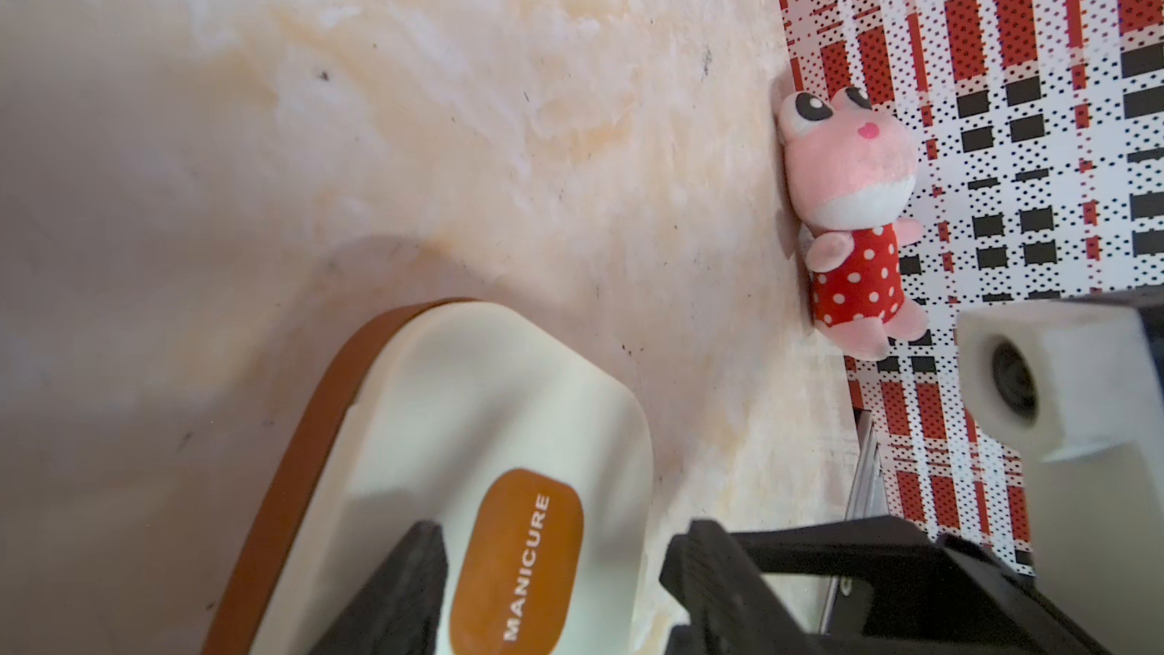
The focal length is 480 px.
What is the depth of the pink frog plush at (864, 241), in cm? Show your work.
True span ≈ 20.3 cm
Endpoints: (840, 91), (883, 358)
Span in pixels = √((883 - 840)² + (358 - 91)²) = 270 px
Distance = focal length × true span / span in pixels = 480 × 20.3 / 270 = 36.1 cm
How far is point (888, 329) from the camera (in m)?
0.391
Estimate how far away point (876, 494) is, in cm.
55.2
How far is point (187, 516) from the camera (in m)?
0.090
